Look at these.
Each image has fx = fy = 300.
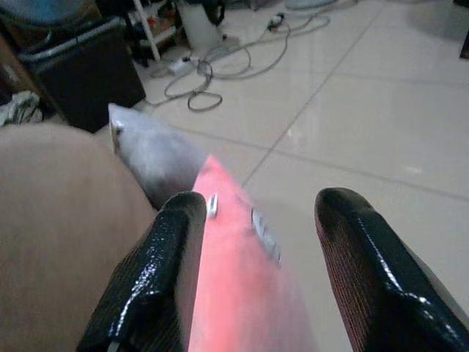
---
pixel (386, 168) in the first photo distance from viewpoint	83 cm
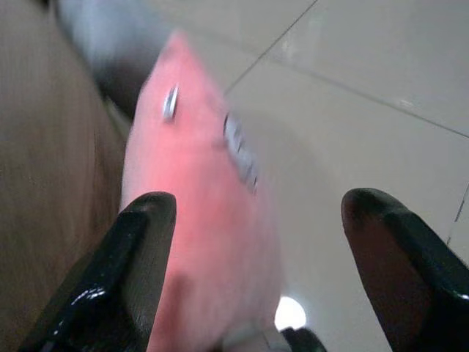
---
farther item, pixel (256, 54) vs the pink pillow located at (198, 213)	pixel (256, 54)
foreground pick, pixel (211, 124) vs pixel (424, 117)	pixel (211, 124)
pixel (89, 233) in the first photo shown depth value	32 cm
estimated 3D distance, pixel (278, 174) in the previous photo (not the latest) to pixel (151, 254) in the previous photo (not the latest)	83 cm
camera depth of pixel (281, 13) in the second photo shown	88 cm
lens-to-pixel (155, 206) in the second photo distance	9 cm
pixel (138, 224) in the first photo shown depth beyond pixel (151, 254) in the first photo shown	30 cm
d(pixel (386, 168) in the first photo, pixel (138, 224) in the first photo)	72 cm
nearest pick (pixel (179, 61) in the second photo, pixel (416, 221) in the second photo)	pixel (416, 221) in the second photo
